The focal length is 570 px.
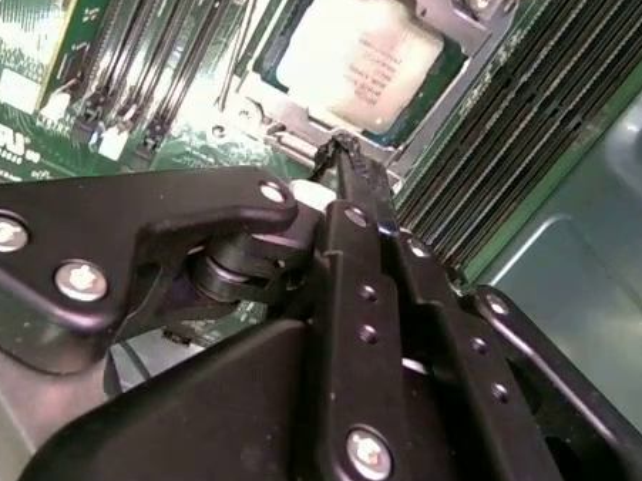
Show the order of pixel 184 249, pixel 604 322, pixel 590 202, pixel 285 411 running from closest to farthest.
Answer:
pixel 285 411 < pixel 184 249 < pixel 604 322 < pixel 590 202

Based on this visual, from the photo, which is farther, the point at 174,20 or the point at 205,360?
the point at 174,20

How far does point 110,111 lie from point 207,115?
0.106 ft

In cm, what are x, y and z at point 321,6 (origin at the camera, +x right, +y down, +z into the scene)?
(0.0, -7.2, 17.1)

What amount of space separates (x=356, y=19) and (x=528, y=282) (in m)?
0.113

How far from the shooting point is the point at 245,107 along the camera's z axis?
19.1cm

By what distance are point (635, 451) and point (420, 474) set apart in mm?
45

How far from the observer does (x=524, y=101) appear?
0.638 feet

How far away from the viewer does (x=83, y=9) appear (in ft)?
0.504

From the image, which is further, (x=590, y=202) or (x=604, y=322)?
(x=590, y=202)

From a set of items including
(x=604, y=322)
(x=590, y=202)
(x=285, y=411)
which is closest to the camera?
(x=285, y=411)

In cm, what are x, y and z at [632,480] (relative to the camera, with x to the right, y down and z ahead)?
(4.9, 3.8, 9.1)

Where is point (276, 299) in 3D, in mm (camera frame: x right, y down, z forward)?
(-10, 13, 122)

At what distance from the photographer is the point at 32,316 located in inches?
2.63

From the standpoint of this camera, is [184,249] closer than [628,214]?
Yes

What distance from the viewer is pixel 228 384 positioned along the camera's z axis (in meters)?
0.075

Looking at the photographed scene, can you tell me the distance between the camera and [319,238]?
0.118m

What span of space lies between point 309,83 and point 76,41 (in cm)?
7.2

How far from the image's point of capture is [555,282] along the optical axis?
0.648 feet

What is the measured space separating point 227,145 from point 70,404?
144 mm

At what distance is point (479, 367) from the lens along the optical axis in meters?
0.092

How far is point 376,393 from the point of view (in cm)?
7.6

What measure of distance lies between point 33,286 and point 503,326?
89 millimetres
